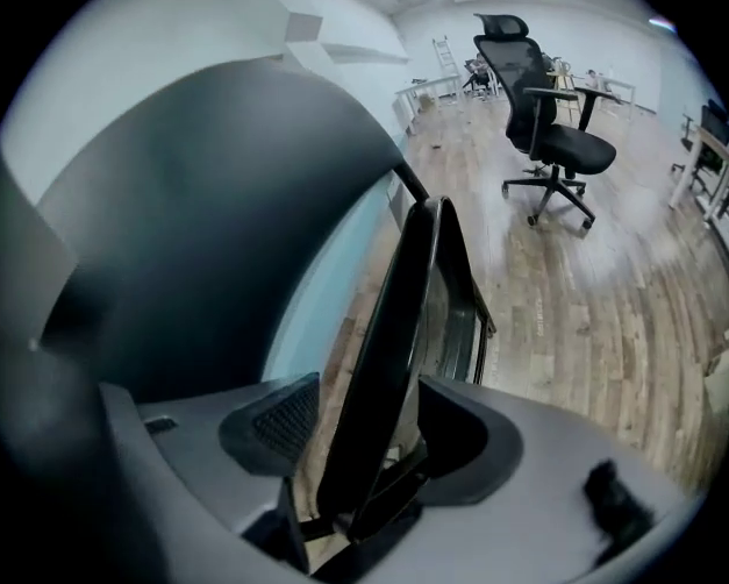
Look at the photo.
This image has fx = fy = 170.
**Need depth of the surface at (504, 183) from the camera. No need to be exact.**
0.92 meters

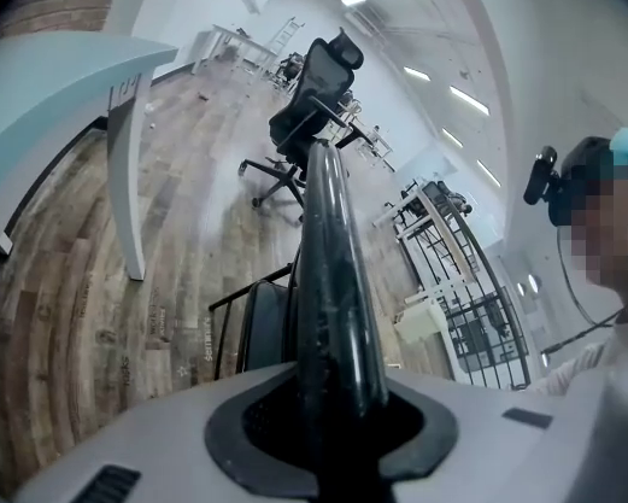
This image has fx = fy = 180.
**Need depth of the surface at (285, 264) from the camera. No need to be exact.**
1.10 meters

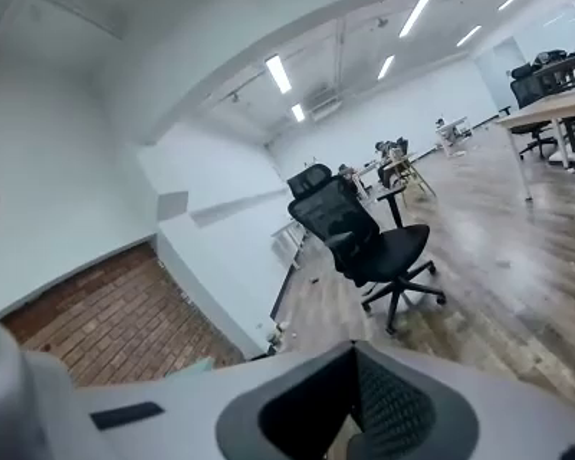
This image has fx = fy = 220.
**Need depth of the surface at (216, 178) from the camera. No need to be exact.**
3.17 meters

